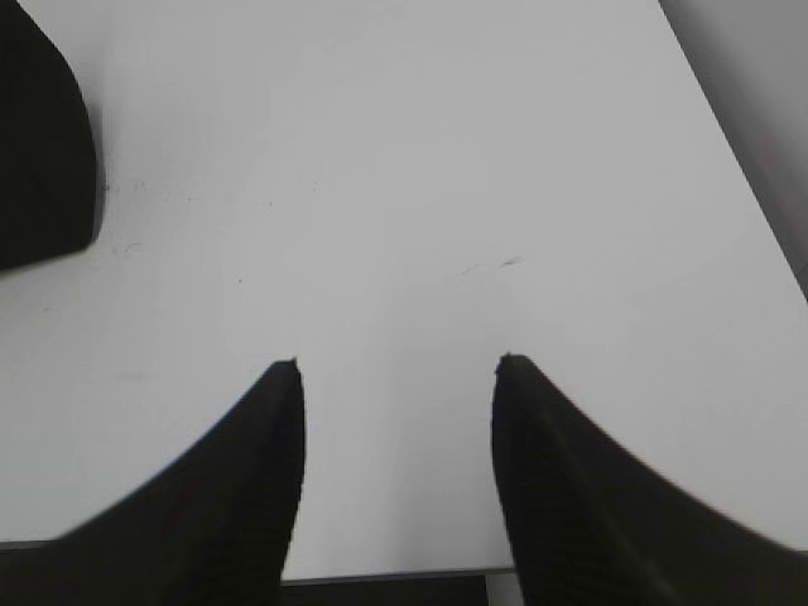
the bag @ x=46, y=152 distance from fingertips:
34 centimetres
